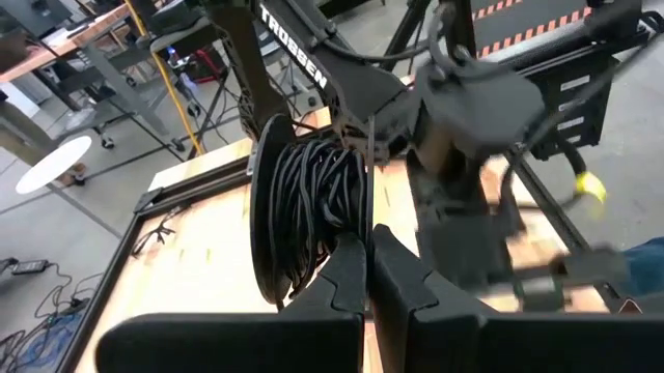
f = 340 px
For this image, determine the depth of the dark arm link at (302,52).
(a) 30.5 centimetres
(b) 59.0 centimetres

a

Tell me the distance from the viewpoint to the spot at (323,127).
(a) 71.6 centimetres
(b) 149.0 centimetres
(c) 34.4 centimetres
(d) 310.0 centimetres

a

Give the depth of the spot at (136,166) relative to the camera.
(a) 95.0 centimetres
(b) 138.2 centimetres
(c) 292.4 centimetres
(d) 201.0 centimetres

c

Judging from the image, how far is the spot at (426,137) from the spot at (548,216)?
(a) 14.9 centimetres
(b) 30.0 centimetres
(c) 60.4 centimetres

b

